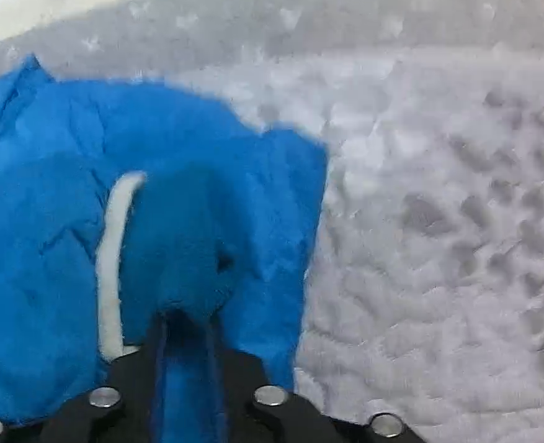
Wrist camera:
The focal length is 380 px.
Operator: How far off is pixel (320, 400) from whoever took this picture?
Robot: Somewhere near 15.5 cm.
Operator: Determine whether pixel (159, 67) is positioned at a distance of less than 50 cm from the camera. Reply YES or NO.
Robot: YES
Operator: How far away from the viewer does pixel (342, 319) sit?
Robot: Estimated at 17.2 cm.
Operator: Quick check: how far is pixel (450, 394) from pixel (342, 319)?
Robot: About 6.7 cm, straight-line.
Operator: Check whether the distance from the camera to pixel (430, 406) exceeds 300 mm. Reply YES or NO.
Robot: NO
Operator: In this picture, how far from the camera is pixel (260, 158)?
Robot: Depth: 16.3 cm.
